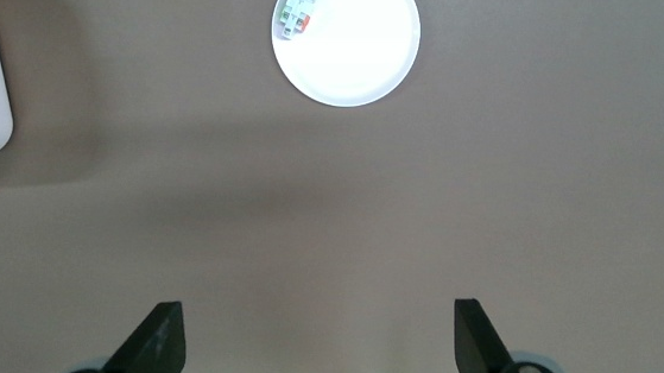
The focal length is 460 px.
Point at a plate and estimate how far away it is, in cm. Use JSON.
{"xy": [359, 52], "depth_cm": 58.9}
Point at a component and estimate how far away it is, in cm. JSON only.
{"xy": [298, 6], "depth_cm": 54.4}
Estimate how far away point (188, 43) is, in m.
0.59
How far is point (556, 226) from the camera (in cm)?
63.9
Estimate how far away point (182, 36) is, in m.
0.58
